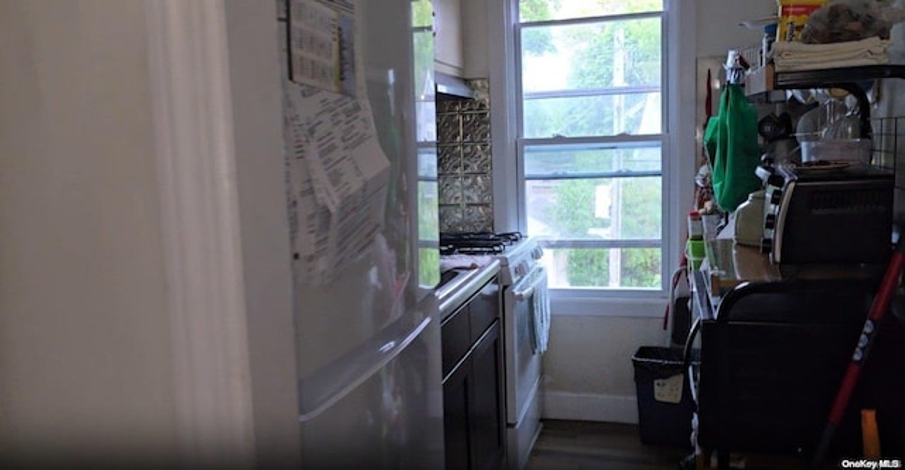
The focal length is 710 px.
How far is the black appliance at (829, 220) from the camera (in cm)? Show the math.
Edge pixels: (764, 214), (893, 214)
Physical span ≈ 29.5 cm
Apparent span = 893 - 764 = 129 px
Depth = focal length * physical span / apparent span = 710 * 29.5 / 129 = 162.4 cm
